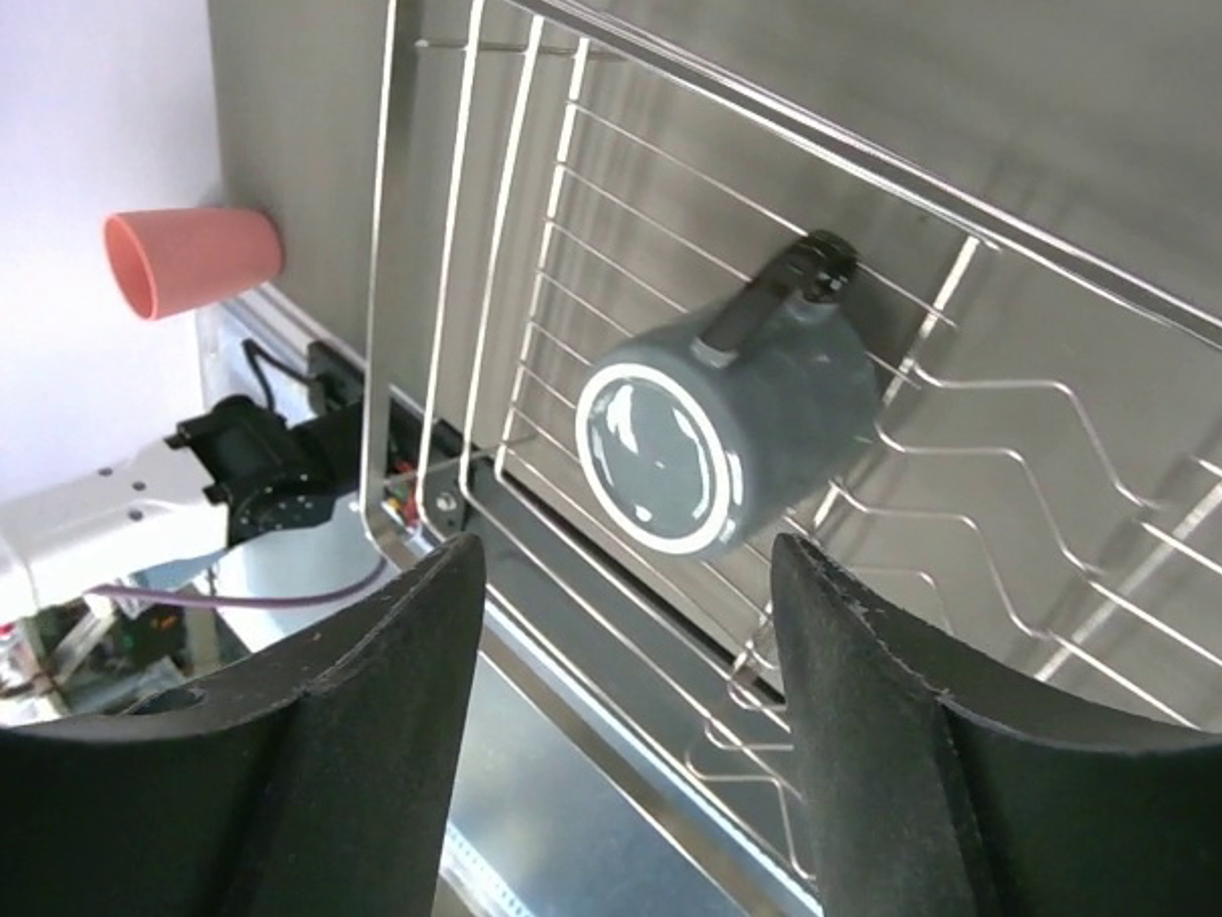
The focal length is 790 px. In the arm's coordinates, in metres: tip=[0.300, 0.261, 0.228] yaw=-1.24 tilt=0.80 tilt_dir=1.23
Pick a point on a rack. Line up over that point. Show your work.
Rack: pixel (1093, 536)
Spot straight below the gripper: (979, 321)
Error right in the picture ≈ 0.056 m
Error up in the picture ≈ -0.076 m
Picture right, in the arm's axes = (cos(yaw), sin(yaw)) = (cos(-1.24), sin(-1.24)) = (0.325, -0.946)
Picture up, in the arm's axes = (-sin(yaw), cos(yaw)) = (0.946, 0.325)
Move = error right × picture right + error up × picture up = 0.056 × (0.325, -0.946) + (-0.076) × (0.946, 0.325) = (-0.054, -0.078) m
New position = tip + move = (0.300, 0.261) + (-0.054, -0.078) = (0.246, 0.183) m
Length of the move = √((-0.054)² + (-0.078)²) = 0.095 m
Already lined up (within 0.02 m)? 0.095 ≥ 0.02, so no
